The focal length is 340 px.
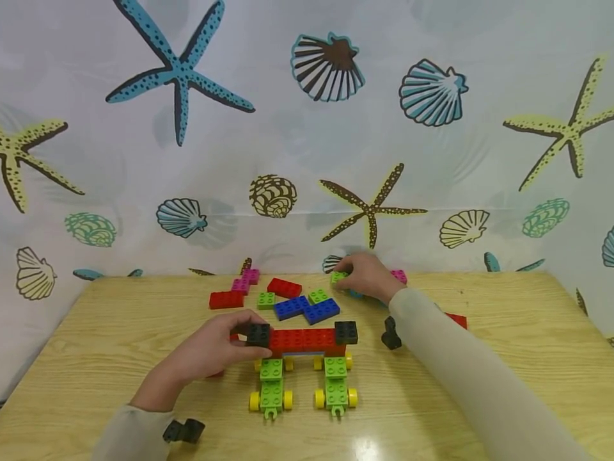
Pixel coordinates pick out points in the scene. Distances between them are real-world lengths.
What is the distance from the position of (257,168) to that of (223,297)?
296 mm

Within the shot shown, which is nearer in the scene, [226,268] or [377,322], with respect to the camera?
[377,322]

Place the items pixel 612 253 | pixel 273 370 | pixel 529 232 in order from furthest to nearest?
pixel 529 232
pixel 612 253
pixel 273 370

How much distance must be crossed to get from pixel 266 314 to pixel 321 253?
0.171 meters

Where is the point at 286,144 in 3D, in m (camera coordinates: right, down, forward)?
(-0.031, -0.147, 0.524)

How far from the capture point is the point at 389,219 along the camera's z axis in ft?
2.077

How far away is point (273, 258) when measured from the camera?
71.2 cm

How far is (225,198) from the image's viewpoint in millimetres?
595

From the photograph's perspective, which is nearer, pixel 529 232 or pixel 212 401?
pixel 212 401

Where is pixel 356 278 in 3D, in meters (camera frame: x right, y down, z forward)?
(0.090, 0.097, 0.616)

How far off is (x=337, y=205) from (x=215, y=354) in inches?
12.99

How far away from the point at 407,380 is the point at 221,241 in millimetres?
431

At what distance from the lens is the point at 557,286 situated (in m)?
0.699

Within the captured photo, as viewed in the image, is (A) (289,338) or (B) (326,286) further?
(B) (326,286)

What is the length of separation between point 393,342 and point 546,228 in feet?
1.304

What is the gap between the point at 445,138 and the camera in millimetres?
518

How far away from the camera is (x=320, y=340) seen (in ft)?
1.645

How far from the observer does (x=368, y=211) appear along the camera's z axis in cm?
61.8

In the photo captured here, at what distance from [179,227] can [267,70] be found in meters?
0.353

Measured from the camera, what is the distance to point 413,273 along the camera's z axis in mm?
742

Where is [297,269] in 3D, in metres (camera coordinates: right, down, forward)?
(-0.021, 0.093, 0.736)

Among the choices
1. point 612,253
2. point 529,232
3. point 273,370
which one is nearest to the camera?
point 273,370

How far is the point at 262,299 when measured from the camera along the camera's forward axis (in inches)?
26.03
